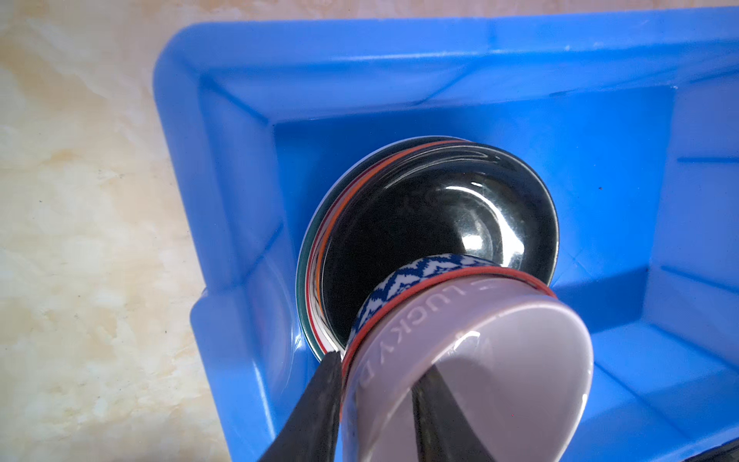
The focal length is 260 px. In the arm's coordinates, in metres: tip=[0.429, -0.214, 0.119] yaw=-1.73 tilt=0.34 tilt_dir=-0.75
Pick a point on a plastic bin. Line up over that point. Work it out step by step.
Plastic bin: at (606, 97)
Where the gripper would land: (370, 372)
Offset right in the picture ≈ 0.219 m
Offset up in the picture ≈ 0.121 m
Picture right, in the arm's axes = (cos(yaw), sin(yaw)) = (cos(-1.73), sin(-1.73)) = (-0.159, -0.987)
Picture up, in the arm's axes = (-sin(yaw), cos(yaw)) = (0.987, -0.159)
Move = offset right · picture right + offset up · picture up = 0.219 · (-0.159, -0.987) + 0.121 · (0.987, -0.159) = (0.085, -0.235) m
Goal = tip + move = (0.429, -0.214) + (0.085, -0.235) = (0.514, -0.449) m
Distance to move = √(0.085² + (-0.235)²) = 0.250 m
Lined up before the move (within 0.02 m)? 0.250 ≥ 0.02, so no
